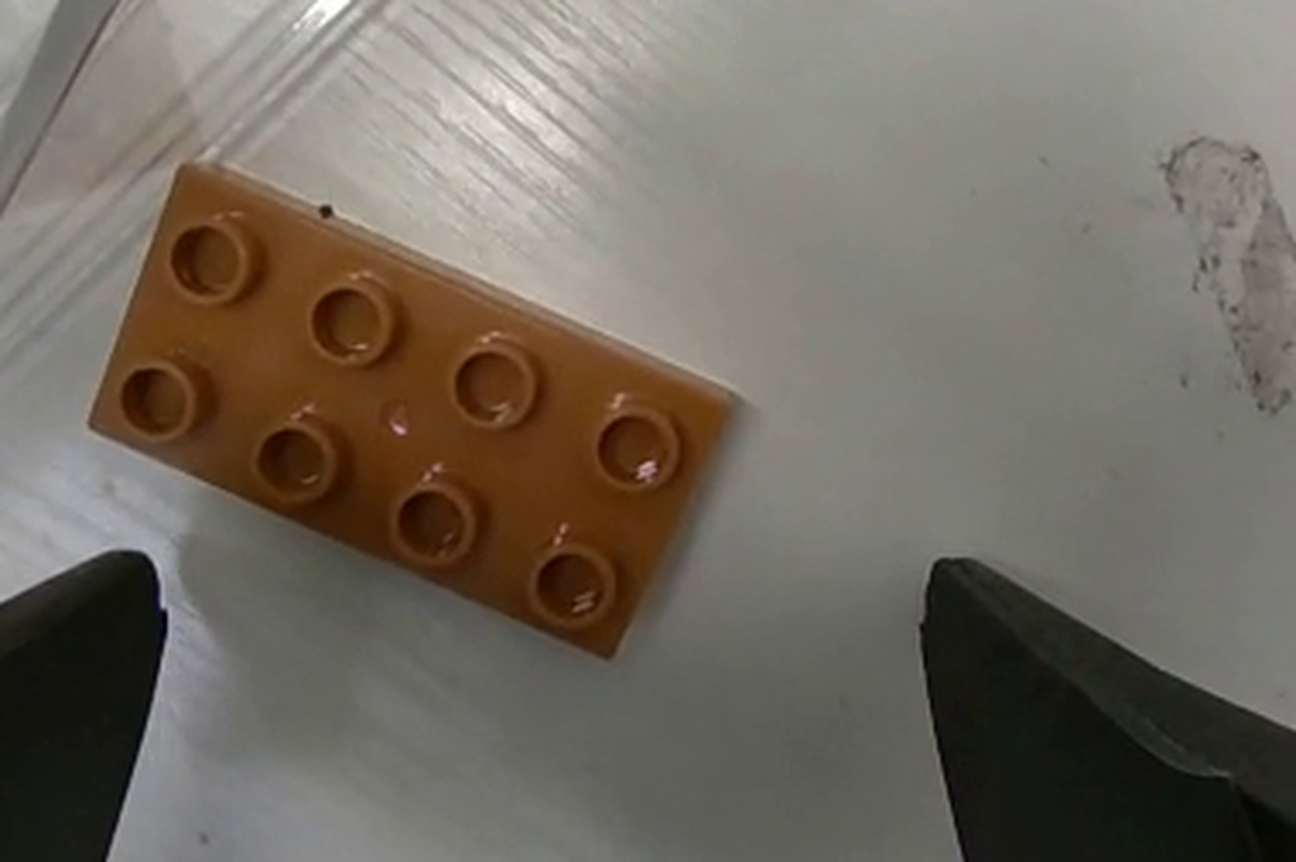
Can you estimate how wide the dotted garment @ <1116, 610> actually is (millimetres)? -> I can't spot any dotted garment.
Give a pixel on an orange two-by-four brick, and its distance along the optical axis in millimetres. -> <415, 449>, 146 millimeters
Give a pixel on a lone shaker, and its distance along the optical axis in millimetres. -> There isn't a lone shaker in this view.
